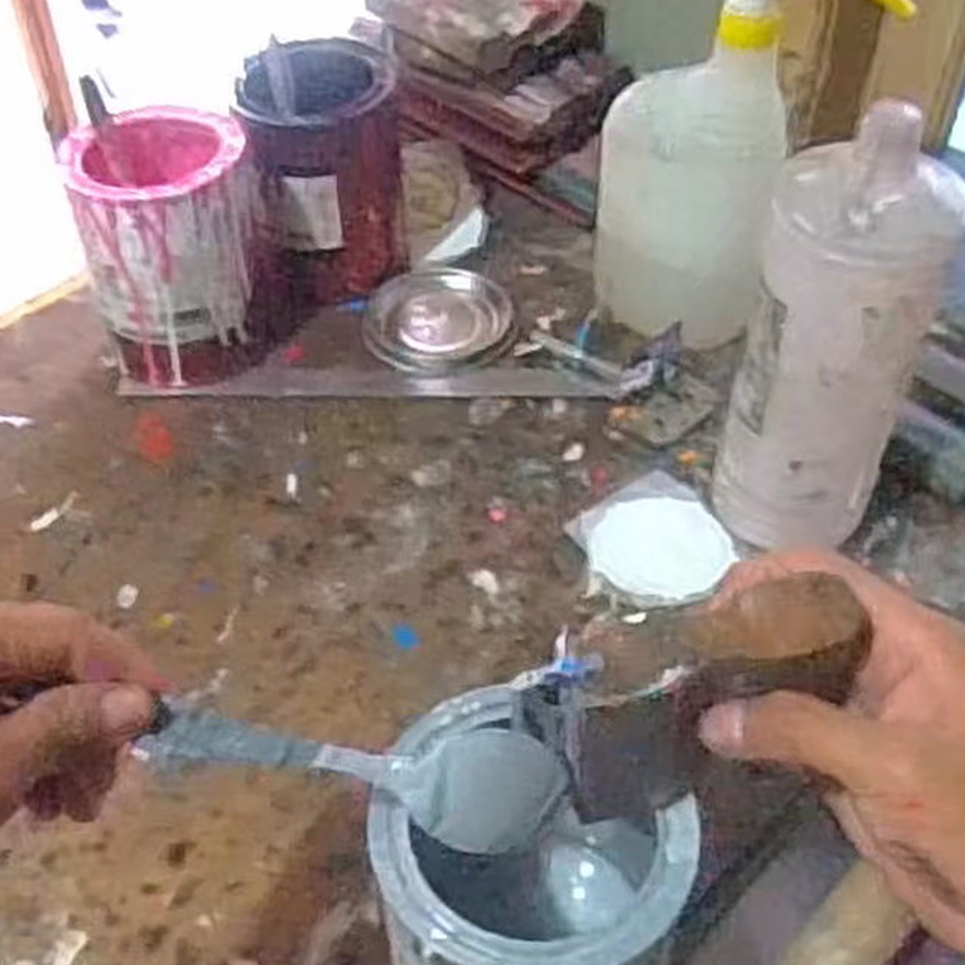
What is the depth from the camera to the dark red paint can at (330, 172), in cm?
77.8
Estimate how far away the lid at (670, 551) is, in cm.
65.2
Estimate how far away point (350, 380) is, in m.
0.751
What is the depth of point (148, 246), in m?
0.697
